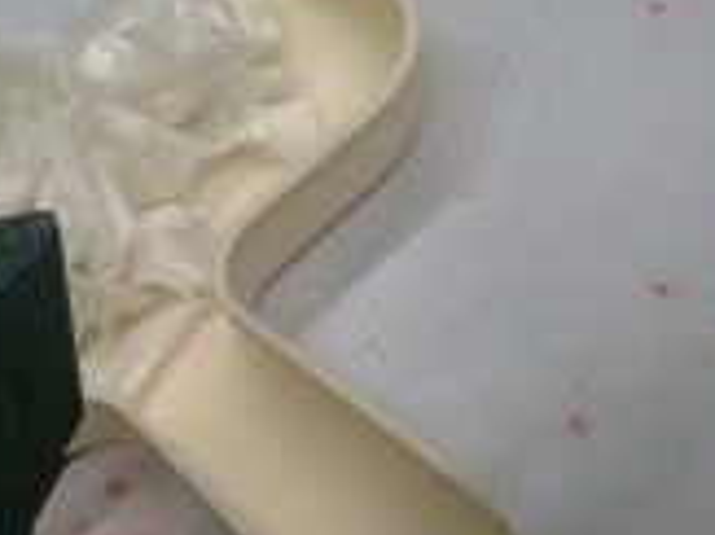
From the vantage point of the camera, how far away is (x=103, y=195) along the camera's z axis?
17.0 cm

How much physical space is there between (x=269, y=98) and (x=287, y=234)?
0.037 metres

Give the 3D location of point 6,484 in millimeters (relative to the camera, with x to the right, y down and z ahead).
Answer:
(-32, 20, 86)

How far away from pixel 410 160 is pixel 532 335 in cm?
4.9

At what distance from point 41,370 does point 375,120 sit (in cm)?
9.3

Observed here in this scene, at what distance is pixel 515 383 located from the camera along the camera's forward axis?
0.501 feet

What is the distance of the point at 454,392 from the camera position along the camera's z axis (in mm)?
154

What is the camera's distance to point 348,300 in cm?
17.1

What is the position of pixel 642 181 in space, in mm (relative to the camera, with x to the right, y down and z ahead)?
(51, -15, 172)

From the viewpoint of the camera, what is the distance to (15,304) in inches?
3.52

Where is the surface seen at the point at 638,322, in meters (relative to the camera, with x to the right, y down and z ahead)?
(0.046, 0.009, 0.154)

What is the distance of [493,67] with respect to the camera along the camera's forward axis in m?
0.199

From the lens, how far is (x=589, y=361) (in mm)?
152

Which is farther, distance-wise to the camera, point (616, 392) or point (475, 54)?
point (475, 54)

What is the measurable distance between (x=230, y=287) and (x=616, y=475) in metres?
0.070

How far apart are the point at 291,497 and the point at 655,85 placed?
105 millimetres

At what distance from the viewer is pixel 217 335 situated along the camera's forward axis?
0.171m

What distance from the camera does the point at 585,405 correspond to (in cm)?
14.7

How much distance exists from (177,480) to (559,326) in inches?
2.69
